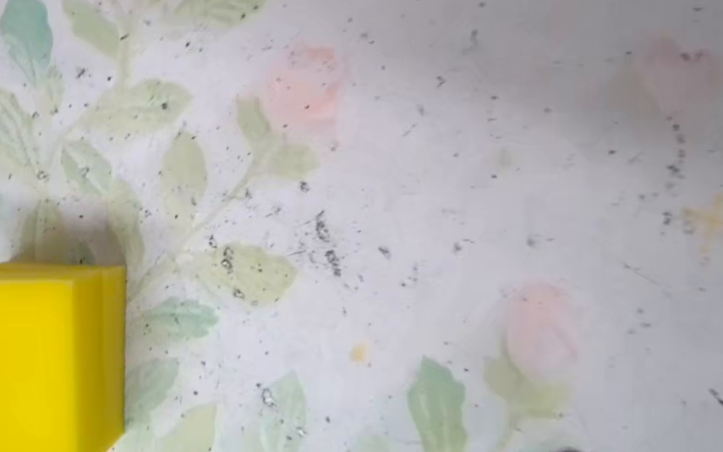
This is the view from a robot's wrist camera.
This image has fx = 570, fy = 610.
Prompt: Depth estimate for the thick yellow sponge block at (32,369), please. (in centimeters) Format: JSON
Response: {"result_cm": 24.1}

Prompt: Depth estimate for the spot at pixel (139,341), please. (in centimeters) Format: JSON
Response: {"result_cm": 29.9}

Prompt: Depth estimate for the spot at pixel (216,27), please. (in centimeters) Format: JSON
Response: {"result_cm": 28.8}

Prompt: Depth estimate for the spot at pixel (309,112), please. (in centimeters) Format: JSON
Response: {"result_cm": 29.2}

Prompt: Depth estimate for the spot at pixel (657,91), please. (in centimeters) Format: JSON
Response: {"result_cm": 29.4}

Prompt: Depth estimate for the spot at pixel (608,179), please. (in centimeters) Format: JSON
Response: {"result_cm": 29.6}

